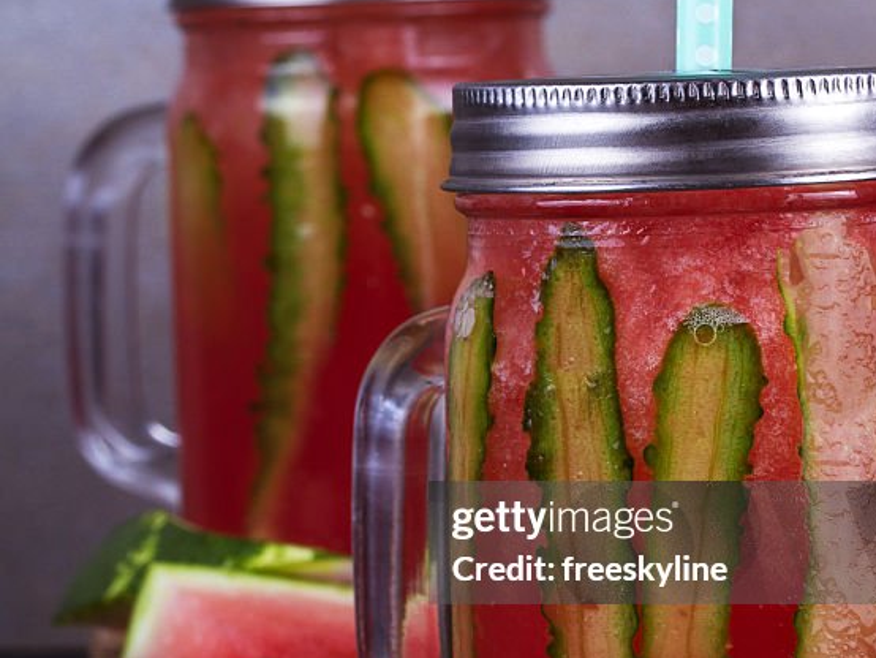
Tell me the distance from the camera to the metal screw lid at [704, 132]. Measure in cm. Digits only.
53.5
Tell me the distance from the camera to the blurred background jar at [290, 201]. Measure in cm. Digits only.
68.1
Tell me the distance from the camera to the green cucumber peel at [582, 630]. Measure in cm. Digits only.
54.5
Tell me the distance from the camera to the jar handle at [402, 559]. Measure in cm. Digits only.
59.2
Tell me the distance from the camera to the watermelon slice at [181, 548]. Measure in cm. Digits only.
70.2
